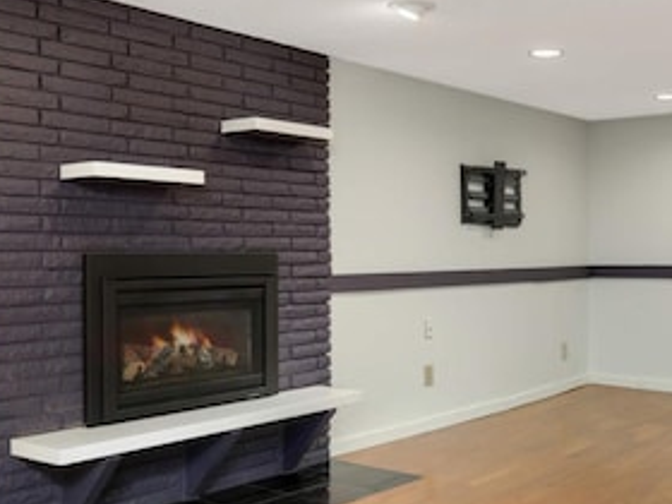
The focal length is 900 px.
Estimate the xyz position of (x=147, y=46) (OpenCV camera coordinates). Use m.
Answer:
(-0.79, -0.89, 4.06)

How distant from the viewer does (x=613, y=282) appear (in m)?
6.98

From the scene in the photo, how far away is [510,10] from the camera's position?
379 cm

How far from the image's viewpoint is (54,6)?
12.3 ft

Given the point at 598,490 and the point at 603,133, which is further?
the point at 603,133

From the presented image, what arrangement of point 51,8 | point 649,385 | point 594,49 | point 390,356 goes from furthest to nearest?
point 649,385 > point 390,356 > point 594,49 > point 51,8

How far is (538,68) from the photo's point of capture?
500 cm

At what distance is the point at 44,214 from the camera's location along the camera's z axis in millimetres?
3738

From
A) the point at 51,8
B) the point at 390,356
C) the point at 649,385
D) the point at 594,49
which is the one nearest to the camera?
the point at 51,8

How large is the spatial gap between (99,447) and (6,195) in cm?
101

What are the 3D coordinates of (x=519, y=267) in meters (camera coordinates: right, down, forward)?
(1.31, 0.11, 6.30)

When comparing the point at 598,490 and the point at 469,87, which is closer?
the point at 598,490

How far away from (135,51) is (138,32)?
84 mm

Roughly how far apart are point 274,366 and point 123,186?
1.17m

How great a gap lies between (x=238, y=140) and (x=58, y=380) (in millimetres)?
1392

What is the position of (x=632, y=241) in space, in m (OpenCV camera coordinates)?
(2.33, -0.09, 6.86)

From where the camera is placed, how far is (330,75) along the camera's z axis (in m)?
4.92

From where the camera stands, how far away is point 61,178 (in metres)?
3.77

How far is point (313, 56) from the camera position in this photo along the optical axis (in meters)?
4.80

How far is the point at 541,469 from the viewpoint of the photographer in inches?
176

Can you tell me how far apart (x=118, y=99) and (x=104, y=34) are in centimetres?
27

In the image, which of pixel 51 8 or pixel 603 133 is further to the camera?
pixel 603 133

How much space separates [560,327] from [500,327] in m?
0.86
